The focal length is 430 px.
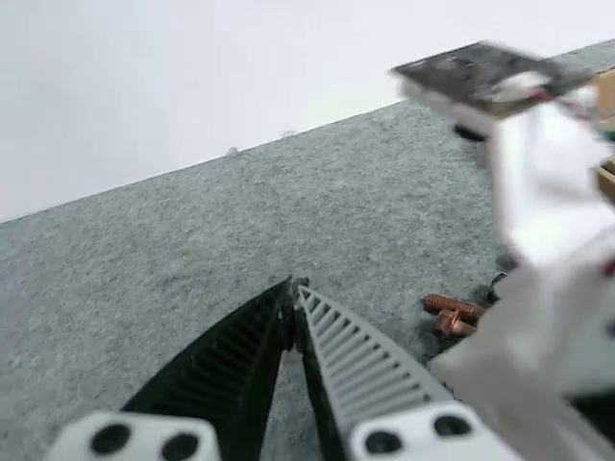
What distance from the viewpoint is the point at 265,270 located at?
291 millimetres

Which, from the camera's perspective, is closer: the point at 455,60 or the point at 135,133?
the point at 455,60

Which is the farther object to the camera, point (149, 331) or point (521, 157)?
point (149, 331)

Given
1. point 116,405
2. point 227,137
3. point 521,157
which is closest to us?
point 521,157

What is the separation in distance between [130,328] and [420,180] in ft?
0.754

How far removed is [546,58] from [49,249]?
50.7 cm

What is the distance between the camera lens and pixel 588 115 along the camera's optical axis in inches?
4.17

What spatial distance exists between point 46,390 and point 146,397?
0.703 feet

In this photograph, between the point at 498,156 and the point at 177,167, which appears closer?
the point at 498,156

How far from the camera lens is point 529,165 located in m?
0.106

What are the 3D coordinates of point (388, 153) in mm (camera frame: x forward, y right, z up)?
(371, 69, 68)

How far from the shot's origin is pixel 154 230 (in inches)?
14.13

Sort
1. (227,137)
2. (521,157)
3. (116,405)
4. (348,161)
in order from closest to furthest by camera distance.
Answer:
1. (521,157)
2. (116,405)
3. (348,161)
4. (227,137)

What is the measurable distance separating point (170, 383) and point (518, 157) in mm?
95

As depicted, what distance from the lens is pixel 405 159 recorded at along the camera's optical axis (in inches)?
14.07

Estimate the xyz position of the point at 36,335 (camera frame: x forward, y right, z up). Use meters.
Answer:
(0.291, -0.182, -0.069)

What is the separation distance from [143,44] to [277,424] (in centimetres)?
32.2

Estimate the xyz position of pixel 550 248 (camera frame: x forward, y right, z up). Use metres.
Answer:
(0.106, 0.059, -0.004)

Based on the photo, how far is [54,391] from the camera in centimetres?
25.1

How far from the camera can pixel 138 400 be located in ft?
0.279

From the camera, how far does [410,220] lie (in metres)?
0.298

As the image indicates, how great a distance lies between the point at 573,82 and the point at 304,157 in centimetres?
30.0

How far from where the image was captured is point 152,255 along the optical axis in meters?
0.332
